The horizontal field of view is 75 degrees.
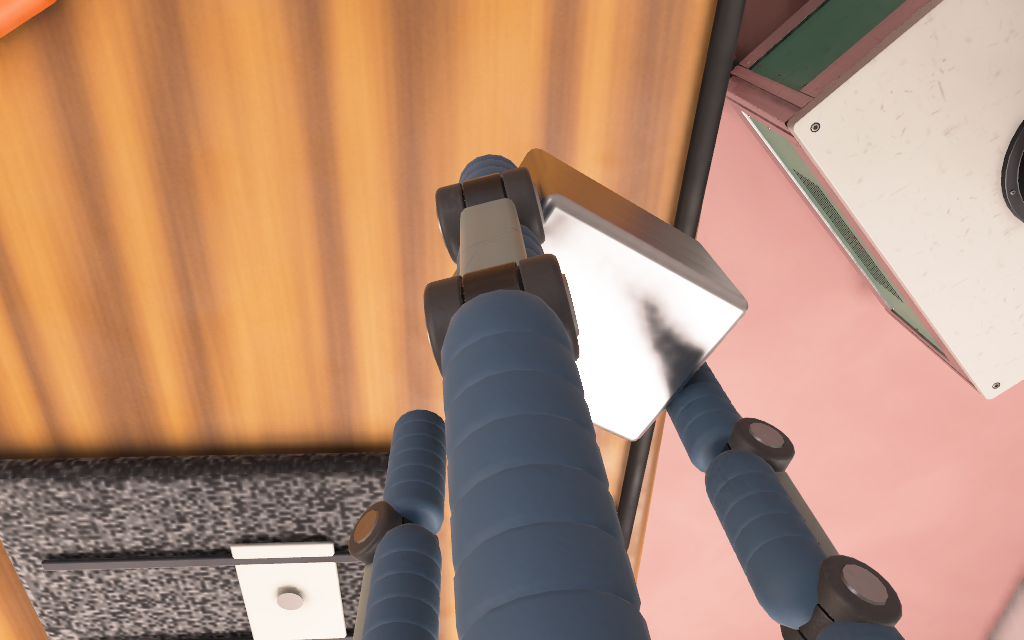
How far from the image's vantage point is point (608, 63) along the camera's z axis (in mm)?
296

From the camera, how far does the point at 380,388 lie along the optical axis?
373 millimetres

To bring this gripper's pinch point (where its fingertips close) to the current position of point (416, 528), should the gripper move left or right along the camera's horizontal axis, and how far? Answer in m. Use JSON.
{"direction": "left", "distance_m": 0.028}

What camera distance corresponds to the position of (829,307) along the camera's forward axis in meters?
1.235

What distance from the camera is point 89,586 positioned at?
410 millimetres

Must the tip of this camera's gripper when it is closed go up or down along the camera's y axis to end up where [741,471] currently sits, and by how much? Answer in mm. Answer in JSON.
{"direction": "down", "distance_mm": 23}

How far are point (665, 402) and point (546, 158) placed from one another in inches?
2.77

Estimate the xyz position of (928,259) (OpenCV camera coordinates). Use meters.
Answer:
(0.519, -0.075, 0.833)

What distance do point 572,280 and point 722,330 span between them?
0.041 meters

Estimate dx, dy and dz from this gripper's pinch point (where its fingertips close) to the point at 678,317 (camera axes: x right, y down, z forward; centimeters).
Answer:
(3.4, -1.1, -1.4)

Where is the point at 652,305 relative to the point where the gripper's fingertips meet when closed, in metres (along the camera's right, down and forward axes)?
(0.028, -0.014, -0.016)

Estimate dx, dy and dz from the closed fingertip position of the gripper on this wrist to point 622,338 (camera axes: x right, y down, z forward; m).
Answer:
(0.021, -0.006, -0.012)

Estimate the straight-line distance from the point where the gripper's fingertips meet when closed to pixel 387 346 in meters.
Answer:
0.198

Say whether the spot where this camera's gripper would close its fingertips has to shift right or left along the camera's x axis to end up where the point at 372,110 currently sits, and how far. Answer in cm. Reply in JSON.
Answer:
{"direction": "left", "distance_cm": 6.9}

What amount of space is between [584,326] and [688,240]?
0.153 feet

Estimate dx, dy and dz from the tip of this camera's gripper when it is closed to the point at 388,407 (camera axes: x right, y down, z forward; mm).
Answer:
(-76, 39, 204)

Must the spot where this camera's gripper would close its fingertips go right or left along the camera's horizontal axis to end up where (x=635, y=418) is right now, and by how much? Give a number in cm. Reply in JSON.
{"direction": "right", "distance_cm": 2.7}

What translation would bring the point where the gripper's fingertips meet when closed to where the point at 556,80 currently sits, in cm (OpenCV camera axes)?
(1.4, -11.7, 12.2)

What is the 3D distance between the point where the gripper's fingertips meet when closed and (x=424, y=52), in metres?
0.175

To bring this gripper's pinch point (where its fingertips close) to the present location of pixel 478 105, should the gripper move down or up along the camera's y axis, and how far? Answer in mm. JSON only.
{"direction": "up", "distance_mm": 107}
